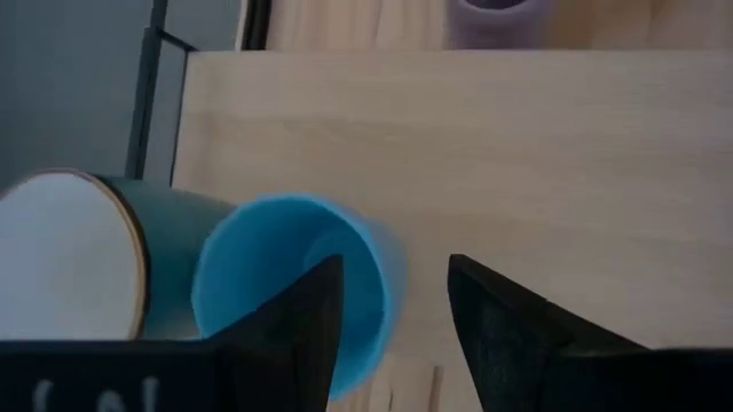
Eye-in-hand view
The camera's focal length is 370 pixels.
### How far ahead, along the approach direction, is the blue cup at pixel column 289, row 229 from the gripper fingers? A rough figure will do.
3 in

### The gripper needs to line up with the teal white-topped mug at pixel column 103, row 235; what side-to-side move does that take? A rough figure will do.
4 in to the left

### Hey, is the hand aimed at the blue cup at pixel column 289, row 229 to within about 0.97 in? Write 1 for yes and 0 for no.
0

